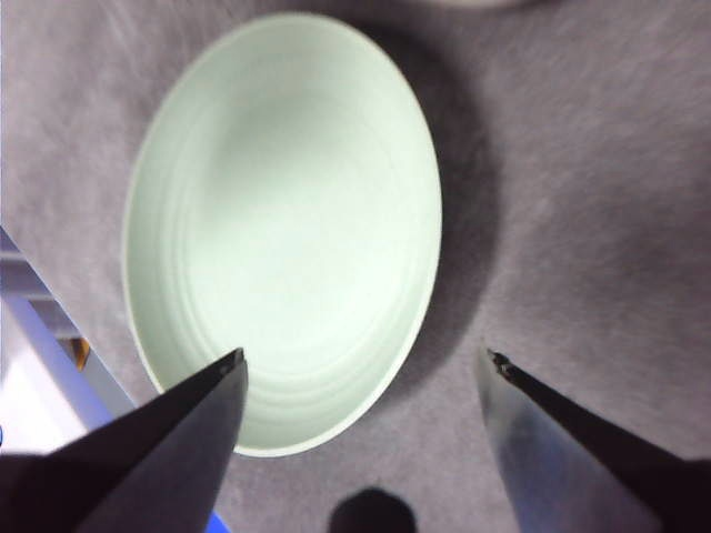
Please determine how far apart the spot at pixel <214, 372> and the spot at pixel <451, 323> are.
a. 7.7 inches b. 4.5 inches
b
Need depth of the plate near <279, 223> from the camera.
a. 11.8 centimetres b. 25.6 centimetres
b
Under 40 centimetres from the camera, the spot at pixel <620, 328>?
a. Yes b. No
a
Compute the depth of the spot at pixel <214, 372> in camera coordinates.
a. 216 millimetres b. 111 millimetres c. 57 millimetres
b
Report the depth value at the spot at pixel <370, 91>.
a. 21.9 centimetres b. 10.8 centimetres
a
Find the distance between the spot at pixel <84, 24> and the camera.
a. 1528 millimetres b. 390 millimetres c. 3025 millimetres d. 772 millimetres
b
